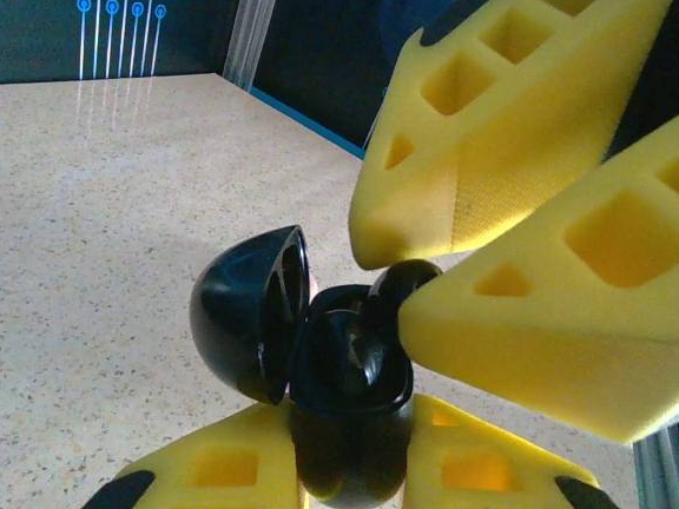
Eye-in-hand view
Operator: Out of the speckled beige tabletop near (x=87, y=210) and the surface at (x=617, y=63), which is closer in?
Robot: the surface at (x=617, y=63)
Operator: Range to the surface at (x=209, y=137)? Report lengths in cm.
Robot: 56.0 centimetres
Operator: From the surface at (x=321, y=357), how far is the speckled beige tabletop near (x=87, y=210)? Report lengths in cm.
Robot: 37.0 centimetres
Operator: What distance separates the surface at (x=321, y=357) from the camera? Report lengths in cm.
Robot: 7.1 centimetres
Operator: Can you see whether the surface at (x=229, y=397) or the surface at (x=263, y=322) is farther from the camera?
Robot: the surface at (x=229, y=397)
